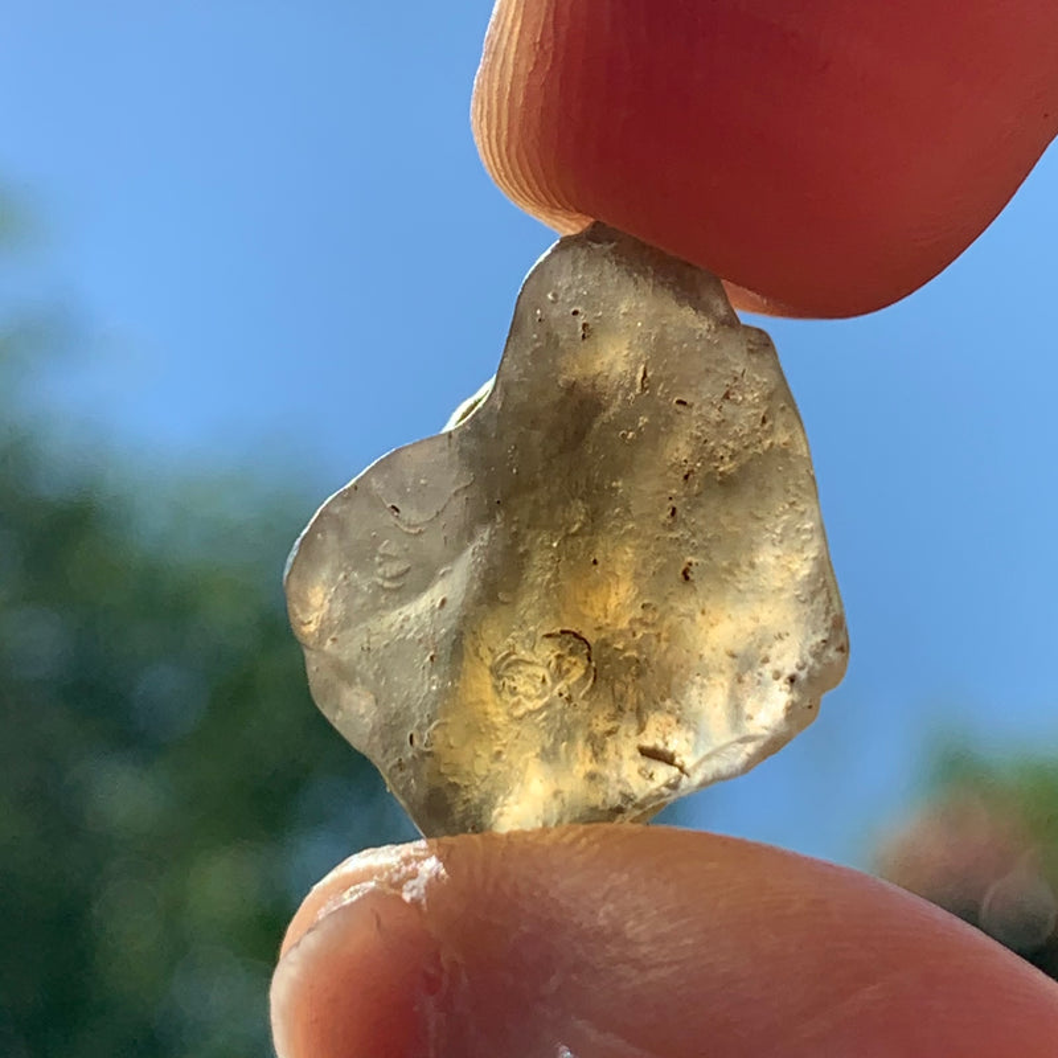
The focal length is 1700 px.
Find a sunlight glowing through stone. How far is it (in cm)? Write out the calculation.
Pixel: (582, 564)
Opposite edges: (413, 817), (735, 320)
Size in the image = sqrt((735 - 413)^2 + (817 - 320)^2) = 592 px
Physical size: about 2.3 cm
Distance = focal length * physical size / size in the image = 1700 * 2.3 / 592 = 6.6 cm
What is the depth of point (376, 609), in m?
0.068
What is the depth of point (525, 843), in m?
0.064
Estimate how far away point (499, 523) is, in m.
0.067
